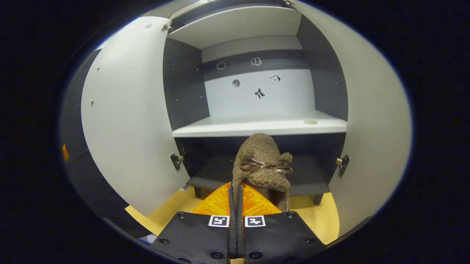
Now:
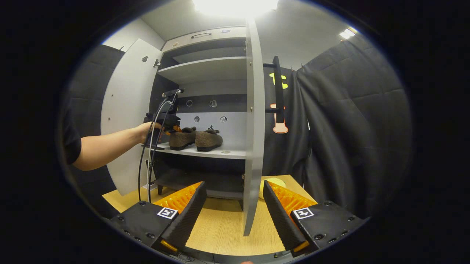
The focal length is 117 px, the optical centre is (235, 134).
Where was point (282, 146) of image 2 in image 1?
hidden
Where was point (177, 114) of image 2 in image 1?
[205, 82]
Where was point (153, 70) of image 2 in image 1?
[162, 34]
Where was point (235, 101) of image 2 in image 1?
[286, 57]
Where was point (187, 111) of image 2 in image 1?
[220, 76]
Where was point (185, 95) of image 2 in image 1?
[214, 57]
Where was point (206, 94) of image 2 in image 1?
[243, 51]
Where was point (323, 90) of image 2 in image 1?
out of view
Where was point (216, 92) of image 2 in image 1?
[257, 47]
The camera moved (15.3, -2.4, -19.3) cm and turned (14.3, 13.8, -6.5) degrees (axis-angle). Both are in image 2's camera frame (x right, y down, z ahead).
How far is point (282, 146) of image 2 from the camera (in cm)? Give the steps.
Match in image 1: hidden, so can't triangulate
Depth ≈ 110.5 cm
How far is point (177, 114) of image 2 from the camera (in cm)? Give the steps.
Match in image 1: (205, 82)
Lens distortion: too large to triangulate
Depth ≈ 72.9 cm
